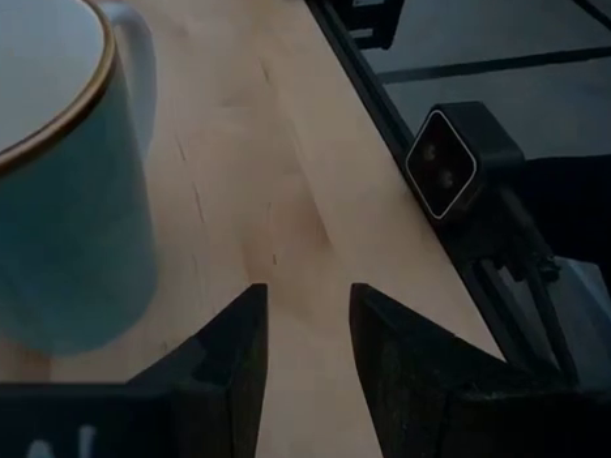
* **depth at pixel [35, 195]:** 4 inches
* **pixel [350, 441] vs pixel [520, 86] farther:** pixel [520, 86]
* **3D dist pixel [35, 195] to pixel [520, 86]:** 77 inches
